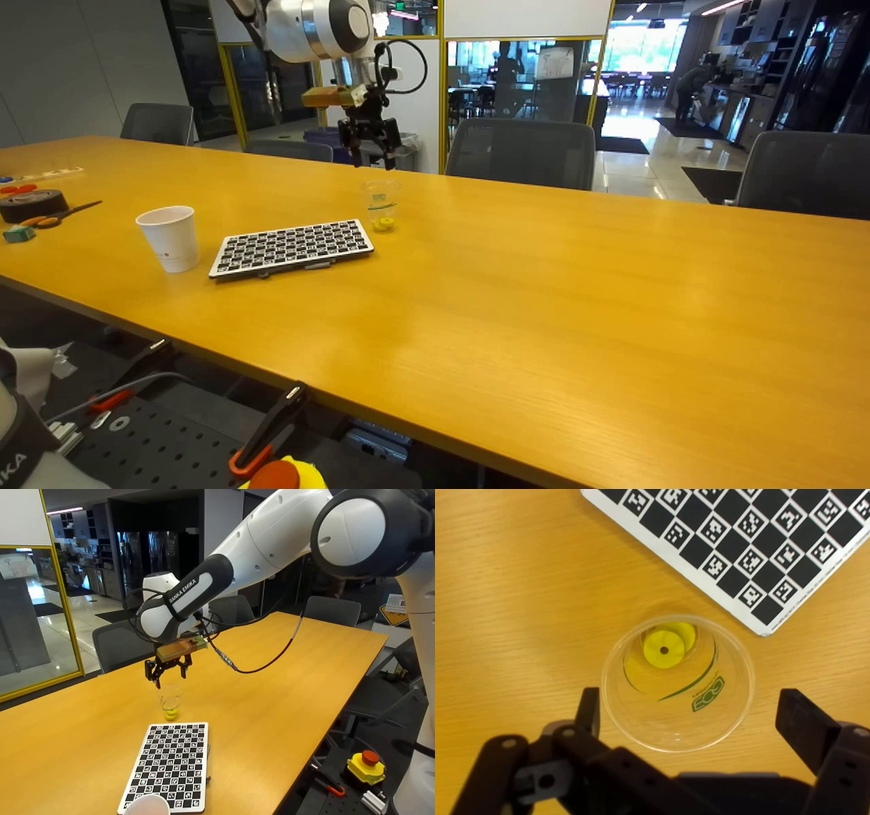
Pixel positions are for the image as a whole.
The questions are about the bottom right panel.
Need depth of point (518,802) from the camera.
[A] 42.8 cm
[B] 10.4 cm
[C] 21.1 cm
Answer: B
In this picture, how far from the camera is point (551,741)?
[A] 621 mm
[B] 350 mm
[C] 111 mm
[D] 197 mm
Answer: C
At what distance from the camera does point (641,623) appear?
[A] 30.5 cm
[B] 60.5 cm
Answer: A
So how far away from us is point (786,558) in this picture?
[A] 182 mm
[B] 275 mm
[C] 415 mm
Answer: B
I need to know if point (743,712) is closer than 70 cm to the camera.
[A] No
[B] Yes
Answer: B
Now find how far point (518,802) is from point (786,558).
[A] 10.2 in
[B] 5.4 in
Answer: A
